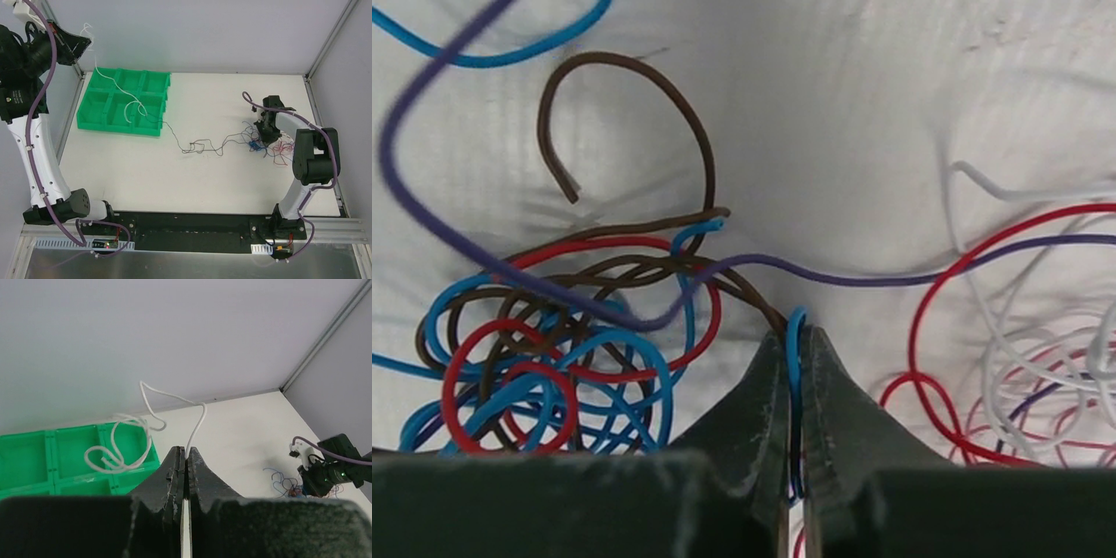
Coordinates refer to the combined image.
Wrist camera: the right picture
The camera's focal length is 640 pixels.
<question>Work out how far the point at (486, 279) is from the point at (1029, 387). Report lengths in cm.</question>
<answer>About 13.6cm.</answer>
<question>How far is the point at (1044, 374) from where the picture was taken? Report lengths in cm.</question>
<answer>About 15.9cm.</answer>
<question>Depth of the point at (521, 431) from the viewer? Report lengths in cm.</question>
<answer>About 14.2cm.</answer>
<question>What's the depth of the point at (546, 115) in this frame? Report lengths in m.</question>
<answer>About 0.114m.</answer>
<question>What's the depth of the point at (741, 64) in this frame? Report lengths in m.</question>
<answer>About 0.112m.</answer>
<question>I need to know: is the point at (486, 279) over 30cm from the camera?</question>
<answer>Nope.</answer>
